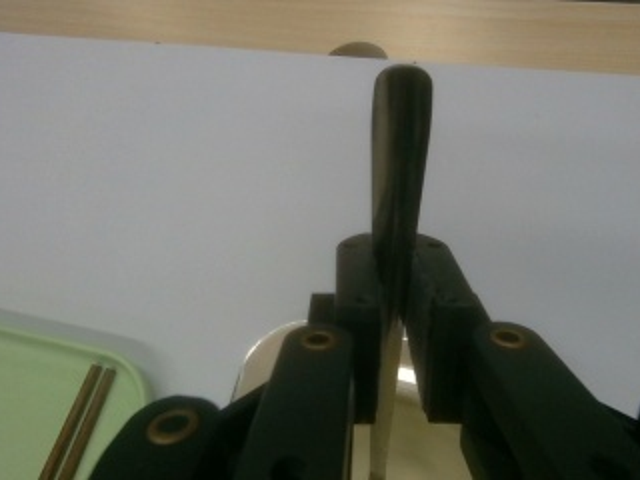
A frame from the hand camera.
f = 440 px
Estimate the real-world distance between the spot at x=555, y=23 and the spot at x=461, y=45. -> As the crow flies, the spot at x=555, y=23 to the spot at x=461, y=45 is 6.6 cm.
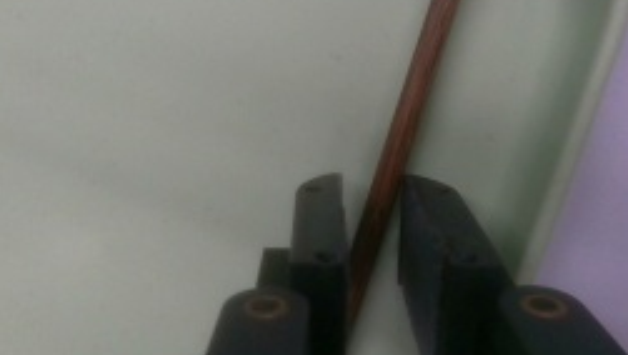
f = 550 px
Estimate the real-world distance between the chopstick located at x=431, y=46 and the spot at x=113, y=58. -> As the crow flies, the chopstick located at x=431, y=46 to the spot at x=113, y=58 is 7.2 cm.
